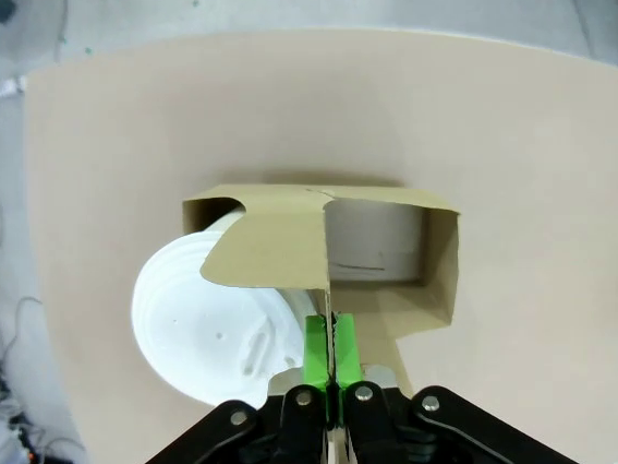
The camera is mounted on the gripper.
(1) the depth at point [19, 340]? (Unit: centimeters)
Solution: Close to 133.7cm.
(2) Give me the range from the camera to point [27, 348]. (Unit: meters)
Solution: Point [27, 348] sits about 1.342m away.
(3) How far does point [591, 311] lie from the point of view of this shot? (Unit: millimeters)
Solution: About 384mm.
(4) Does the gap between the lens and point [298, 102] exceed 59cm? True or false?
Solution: False
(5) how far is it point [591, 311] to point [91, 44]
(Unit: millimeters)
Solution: About 1537mm.
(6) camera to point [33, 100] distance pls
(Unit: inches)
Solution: 13.9in or so.
